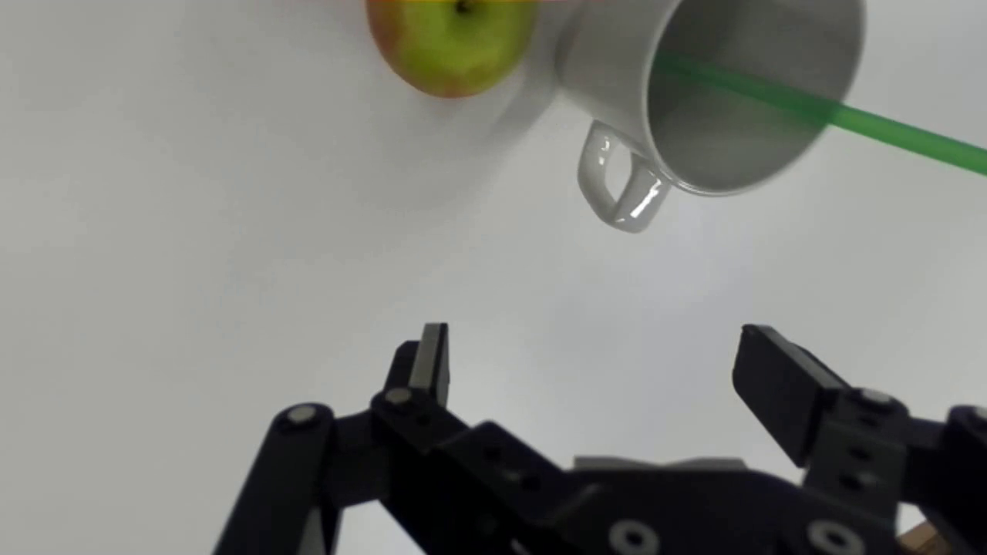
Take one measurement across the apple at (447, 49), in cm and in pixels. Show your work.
Physical span ≈ 5.7 cm
Edges: (378, 49), (525, 49)
Apparent span = 525 − 378 = 147 px
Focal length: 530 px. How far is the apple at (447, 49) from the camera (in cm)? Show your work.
Depth = focal length × physical span ÷ apparent span = 530 × 5.7 ÷ 147 = 20.6 cm
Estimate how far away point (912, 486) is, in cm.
11.0
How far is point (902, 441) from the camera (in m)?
0.102
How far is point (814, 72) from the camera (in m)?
0.189
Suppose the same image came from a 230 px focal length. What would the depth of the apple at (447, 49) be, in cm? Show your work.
Depth = focal length × physical span ÷ apparent span = 230 × 5.7 ÷ 147 = 8.9 cm
